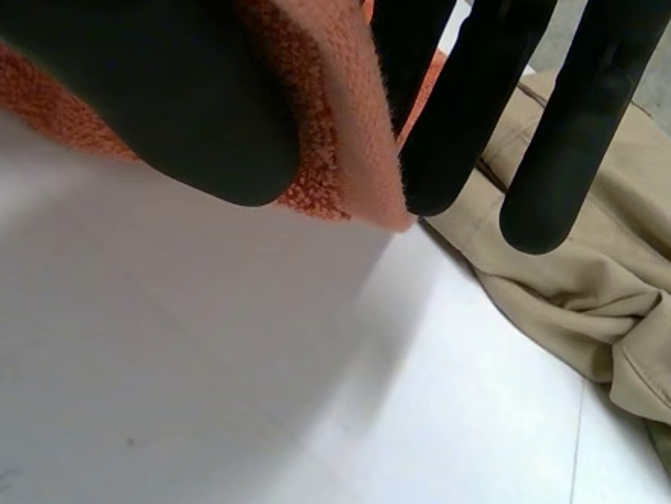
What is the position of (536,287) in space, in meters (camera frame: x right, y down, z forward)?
(0.083, 0.014, 0.247)

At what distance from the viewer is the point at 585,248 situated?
0.769 feet

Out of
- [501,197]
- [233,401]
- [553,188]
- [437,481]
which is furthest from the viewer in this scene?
[501,197]

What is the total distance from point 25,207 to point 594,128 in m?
0.13

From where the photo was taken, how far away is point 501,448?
0.20 meters

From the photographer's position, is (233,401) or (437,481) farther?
(437,481)

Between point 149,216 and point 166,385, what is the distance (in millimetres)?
49

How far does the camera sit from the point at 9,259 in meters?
0.13

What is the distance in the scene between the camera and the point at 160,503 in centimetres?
12.3

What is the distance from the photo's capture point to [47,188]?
149mm

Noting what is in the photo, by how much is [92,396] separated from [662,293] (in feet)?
0.66

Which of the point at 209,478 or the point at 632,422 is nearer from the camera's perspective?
the point at 209,478

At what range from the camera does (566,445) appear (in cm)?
22.3

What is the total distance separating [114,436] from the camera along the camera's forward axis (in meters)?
0.12

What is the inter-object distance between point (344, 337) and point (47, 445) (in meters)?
0.09

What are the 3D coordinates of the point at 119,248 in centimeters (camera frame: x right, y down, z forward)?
(-5.4, -0.1, 15.2)

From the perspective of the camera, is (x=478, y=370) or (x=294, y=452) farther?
(x=478, y=370)

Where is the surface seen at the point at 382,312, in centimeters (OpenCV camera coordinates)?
(1.6, 2.0, 20.1)

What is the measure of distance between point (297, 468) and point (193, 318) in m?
0.04

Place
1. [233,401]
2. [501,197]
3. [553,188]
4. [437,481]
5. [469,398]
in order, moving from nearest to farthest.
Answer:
[553,188] < [233,401] < [437,481] < [469,398] < [501,197]

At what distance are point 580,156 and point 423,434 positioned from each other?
97 mm

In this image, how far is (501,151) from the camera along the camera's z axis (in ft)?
0.84

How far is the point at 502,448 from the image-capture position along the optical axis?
0.20 m
